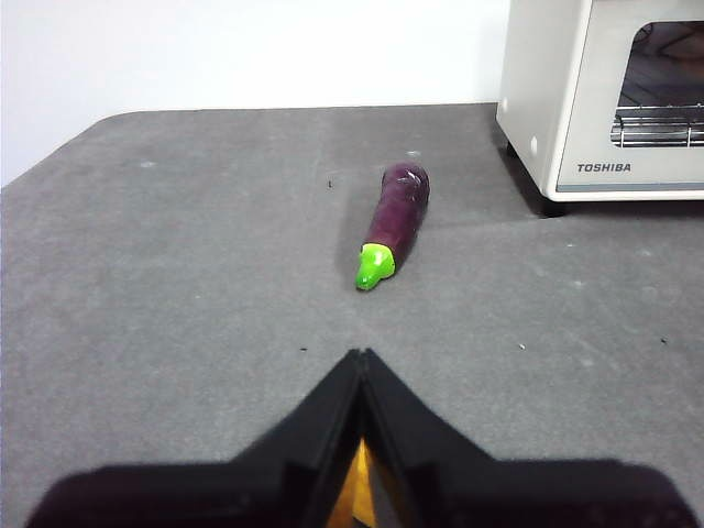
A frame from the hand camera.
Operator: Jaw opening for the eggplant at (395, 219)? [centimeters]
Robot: 3.8
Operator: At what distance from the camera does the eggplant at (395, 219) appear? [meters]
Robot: 0.385
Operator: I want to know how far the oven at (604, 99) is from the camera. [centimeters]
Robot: 36.4
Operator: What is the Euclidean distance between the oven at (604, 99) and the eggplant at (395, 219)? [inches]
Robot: 6.8
